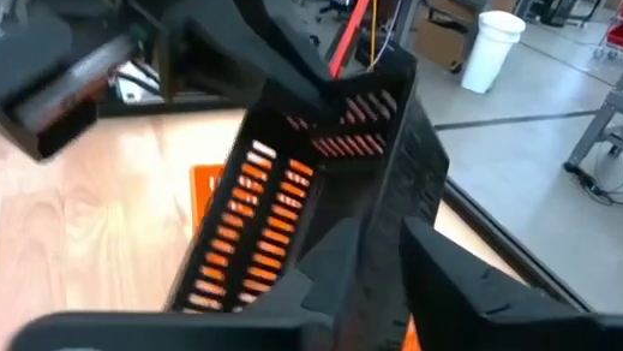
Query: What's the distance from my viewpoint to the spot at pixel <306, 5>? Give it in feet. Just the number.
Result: 13.2
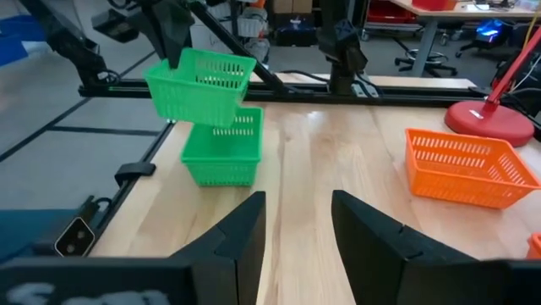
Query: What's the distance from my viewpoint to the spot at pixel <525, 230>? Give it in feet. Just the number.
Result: 1.2
